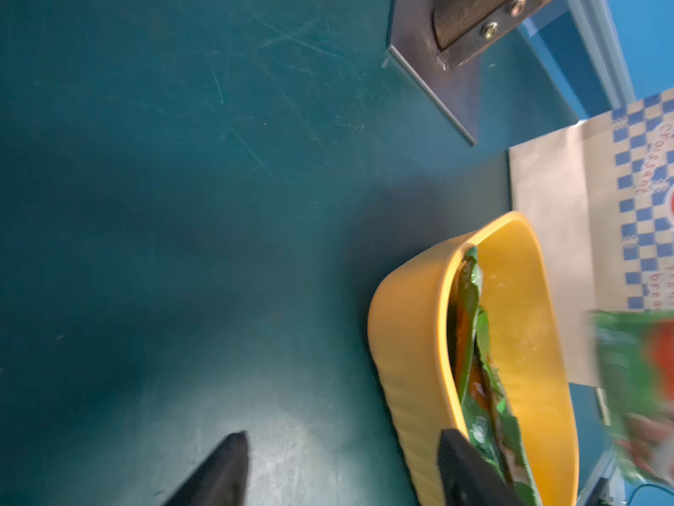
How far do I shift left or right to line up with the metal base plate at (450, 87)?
right: 3.8 in
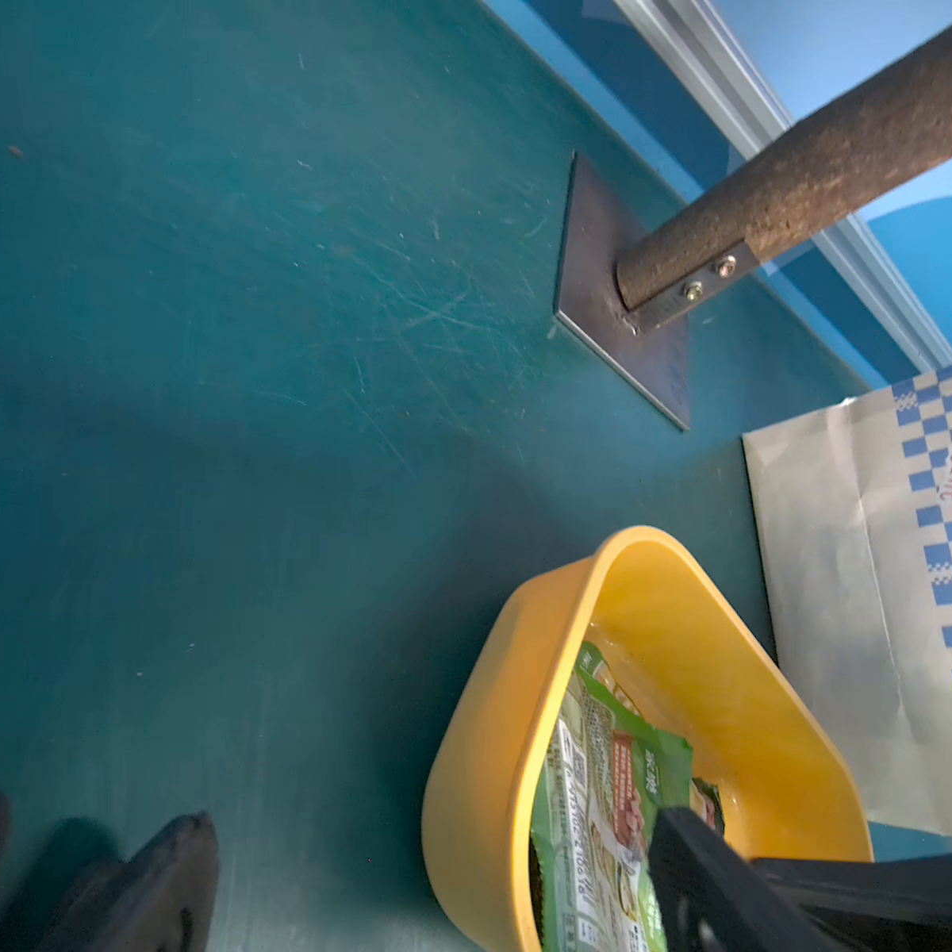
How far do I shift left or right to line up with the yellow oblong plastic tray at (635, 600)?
right: 3.7 in
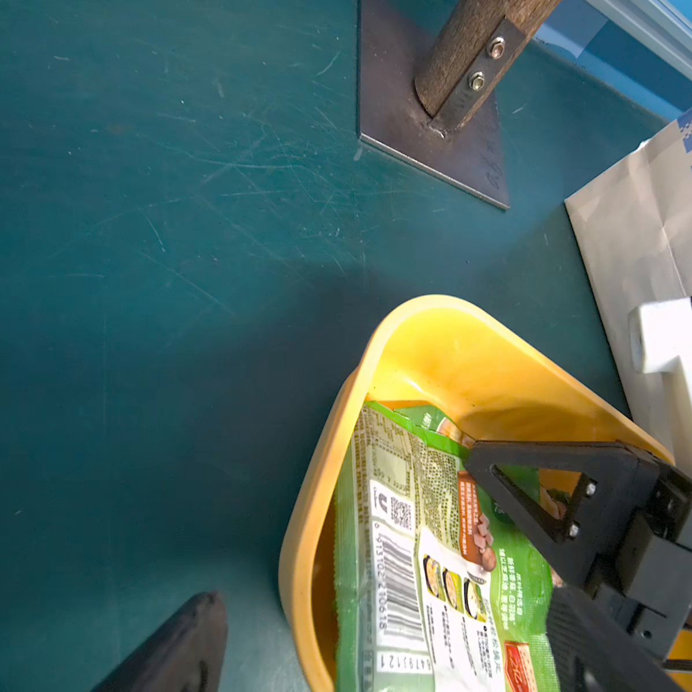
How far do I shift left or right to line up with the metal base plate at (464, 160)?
right: 2.2 in
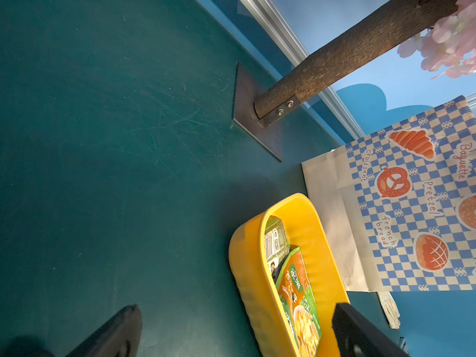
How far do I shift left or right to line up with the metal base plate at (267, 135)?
right: 2.1 in
